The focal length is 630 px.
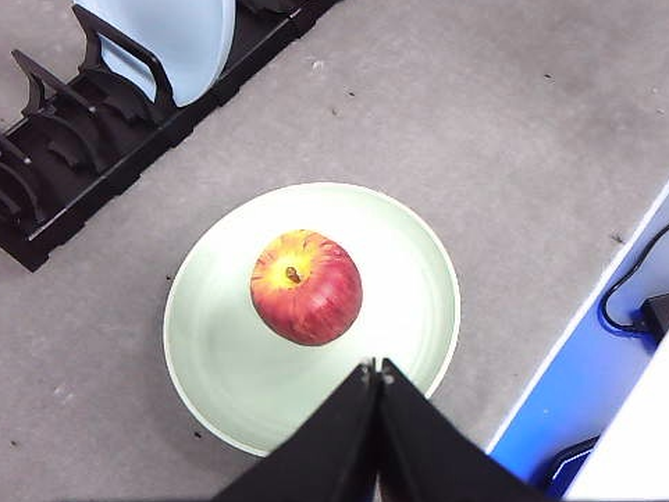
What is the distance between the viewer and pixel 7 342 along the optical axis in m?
0.478

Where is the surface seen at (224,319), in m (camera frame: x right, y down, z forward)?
(-0.079, 0.049, 0.459)

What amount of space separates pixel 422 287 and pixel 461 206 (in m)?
0.081

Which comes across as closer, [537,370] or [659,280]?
[537,370]

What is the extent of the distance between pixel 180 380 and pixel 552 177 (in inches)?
12.29

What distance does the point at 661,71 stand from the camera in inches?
20.43

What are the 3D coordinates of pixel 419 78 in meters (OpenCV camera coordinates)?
(0.074, -0.151, 0.550)

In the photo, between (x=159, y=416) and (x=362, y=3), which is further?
(x=362, y=3)

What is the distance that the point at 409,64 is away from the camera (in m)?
0.560

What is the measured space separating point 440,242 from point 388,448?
347 millimetres

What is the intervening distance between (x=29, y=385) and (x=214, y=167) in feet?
0.698

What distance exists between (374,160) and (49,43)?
35.2 cm

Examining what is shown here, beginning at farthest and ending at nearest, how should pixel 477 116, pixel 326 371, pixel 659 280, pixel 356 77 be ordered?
pixel 659 280 > pixel 356 77 > pixel 477 116 > pixel 326 371

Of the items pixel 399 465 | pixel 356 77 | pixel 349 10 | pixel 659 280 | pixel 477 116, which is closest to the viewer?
pixel 399 465

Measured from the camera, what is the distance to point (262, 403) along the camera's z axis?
0.426 meters

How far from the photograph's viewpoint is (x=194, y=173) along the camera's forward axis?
53.4 cm

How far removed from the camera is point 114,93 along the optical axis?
1.836 ft

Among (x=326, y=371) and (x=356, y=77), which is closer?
(x=326, y=371)

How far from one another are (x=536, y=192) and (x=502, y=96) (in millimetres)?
100

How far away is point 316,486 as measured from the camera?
0.082 m

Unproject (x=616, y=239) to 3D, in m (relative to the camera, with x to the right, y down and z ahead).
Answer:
(0.206, -0.008, 0.450)

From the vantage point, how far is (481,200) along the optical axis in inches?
18.99

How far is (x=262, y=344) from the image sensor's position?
447mm
